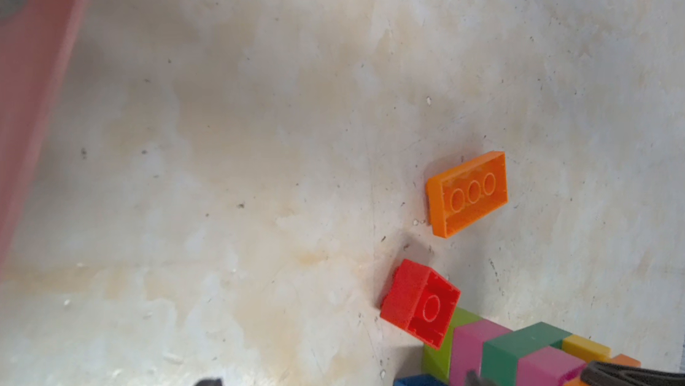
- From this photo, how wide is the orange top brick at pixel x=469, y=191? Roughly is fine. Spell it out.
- thirty-four millimetres
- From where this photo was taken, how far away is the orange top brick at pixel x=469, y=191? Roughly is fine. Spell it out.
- two hundred forty-six millimetres
